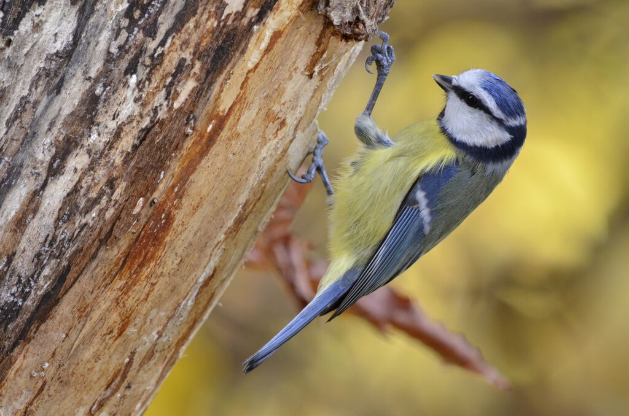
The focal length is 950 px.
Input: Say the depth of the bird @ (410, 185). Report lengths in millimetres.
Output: 271 millimetres.
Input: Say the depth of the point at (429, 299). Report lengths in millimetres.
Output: 335 millimetres.
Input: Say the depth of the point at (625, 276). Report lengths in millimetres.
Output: 325 millimetres.
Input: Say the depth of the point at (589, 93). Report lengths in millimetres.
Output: 322 millimetres.
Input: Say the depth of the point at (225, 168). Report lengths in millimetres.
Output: 224 millimetres.
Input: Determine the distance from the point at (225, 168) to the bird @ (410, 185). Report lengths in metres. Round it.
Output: 0.07 metres.
